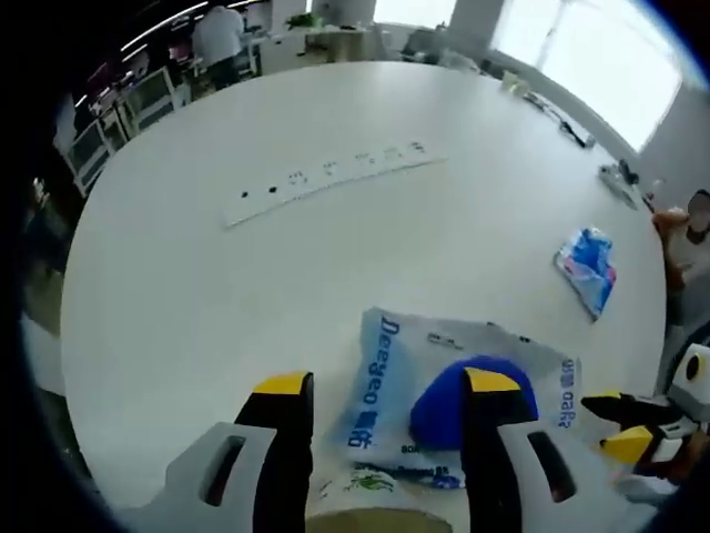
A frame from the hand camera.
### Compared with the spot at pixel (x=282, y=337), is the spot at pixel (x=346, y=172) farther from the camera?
yes

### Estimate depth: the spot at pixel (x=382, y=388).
about 13.8 centimeters

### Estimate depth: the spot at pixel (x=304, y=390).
about 8.8 centimeters

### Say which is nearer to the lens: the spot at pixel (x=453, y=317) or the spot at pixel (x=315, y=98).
the spot at pixel (x=453, y=317)

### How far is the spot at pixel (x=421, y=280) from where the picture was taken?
about 19.8 centimeters

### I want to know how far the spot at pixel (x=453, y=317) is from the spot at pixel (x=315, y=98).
about 45.1 centimeters

